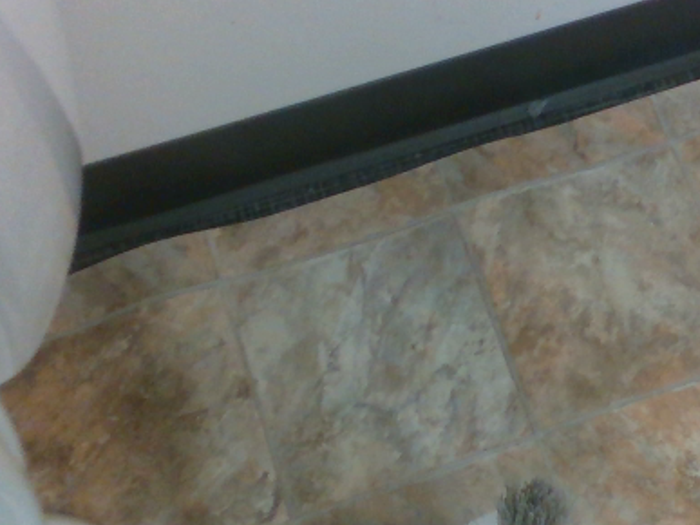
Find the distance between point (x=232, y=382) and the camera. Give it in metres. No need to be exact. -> 0.88 m
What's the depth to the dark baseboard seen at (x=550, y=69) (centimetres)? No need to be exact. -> 90 cm
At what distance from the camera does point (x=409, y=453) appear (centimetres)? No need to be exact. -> 85 cm
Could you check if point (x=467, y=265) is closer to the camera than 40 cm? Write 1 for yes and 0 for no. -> 0
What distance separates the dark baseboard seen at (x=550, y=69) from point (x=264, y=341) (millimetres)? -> 323 mm
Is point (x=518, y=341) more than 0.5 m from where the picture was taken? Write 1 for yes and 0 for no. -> 1
